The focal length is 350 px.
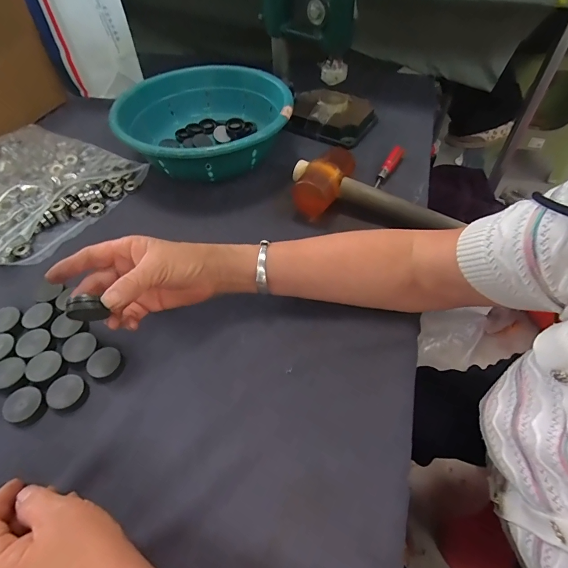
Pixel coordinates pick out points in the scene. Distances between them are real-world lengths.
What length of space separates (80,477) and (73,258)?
186 millimetres

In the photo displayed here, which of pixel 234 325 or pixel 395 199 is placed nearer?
pixel 234 325

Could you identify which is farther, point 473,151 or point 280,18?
point 473,151

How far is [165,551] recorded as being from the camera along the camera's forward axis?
25.2 centimetres

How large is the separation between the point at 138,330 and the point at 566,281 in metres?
0.371

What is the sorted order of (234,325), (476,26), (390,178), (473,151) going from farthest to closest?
(473,151), (476,26), (390,178), (234,325)

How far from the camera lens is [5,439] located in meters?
0.310

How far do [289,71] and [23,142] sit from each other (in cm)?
47.4

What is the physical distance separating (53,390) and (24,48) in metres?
0.655

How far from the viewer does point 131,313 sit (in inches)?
13.39

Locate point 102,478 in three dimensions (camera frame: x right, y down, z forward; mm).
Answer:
(-149, 160, 286)

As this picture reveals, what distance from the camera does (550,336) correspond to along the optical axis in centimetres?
23.7

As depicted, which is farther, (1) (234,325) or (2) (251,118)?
(2) (251,118)

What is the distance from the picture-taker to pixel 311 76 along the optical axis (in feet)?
2.034

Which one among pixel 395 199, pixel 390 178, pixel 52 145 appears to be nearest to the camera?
pixel 395 199

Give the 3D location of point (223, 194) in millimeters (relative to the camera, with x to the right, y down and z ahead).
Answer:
(-87, -129, 499)

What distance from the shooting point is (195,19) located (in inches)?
34.19

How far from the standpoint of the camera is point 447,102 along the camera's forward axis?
3.594 ft

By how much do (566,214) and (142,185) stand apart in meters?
0.520

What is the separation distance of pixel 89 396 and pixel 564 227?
40.4 centimetres

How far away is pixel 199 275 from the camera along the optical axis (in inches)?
12.78

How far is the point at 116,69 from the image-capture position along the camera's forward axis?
0.696m

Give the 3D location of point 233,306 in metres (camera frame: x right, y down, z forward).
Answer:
(-0.056, 0.024, 0.380)
